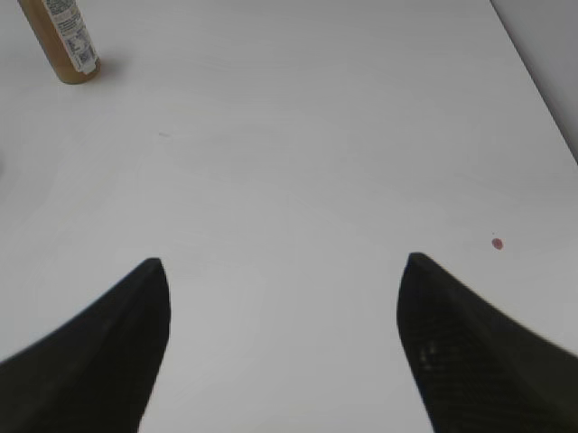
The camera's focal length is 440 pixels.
The z-distance from the camera to the orange juice bottle located at (62, 41) is 46 centimetres.
The z-distance from the camera to point (146, 165) is 43 centimetres.
The z-distance from the camera to point (274, 304) is 35 centimetres.
The z-distance from the camera to point (144, 125) is 46 centimetres.
